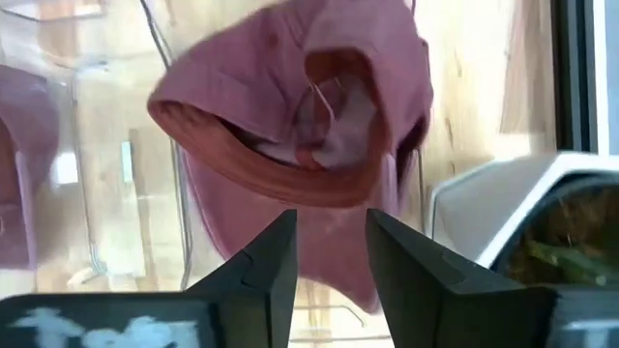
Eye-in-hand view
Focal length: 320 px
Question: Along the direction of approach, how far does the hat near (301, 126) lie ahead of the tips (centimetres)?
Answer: roughly 14.3 centimetres

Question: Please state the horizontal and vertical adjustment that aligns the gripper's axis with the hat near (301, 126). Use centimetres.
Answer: left by 1.6 centimetres and up by 0.4 centimetres

